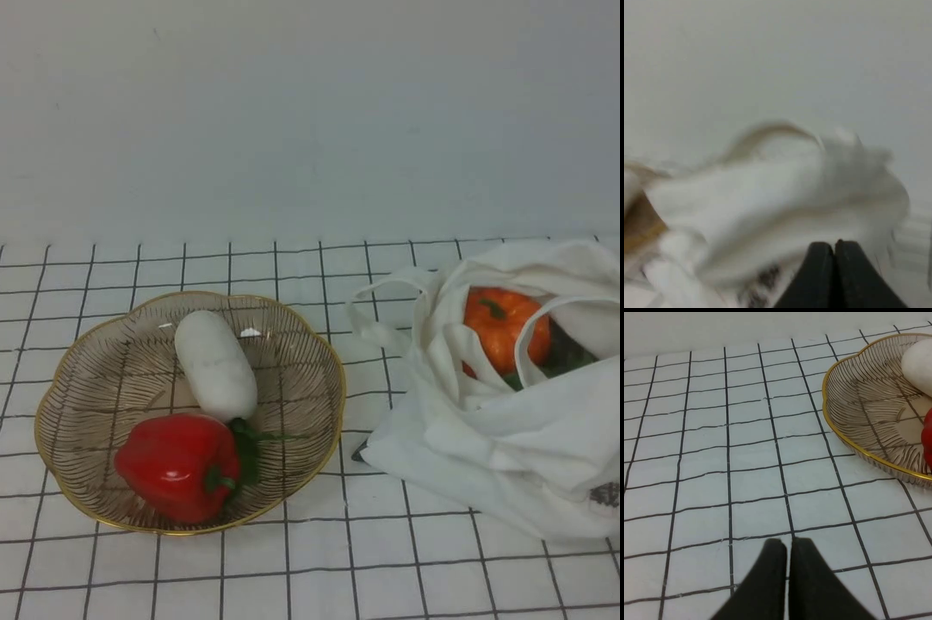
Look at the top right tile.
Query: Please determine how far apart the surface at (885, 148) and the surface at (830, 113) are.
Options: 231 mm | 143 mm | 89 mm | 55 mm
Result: 89 mm
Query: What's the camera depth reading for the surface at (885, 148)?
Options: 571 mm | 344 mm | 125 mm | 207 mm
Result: 571 mm
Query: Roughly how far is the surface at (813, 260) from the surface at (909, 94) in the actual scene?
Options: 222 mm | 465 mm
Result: 465 mm
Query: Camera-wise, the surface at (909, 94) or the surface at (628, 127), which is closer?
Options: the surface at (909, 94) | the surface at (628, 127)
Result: the surface at (909, 94)
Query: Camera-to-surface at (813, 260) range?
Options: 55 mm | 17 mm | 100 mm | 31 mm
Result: 100 mm
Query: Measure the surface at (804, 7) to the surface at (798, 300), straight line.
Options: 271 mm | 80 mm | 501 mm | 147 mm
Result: 501 mm
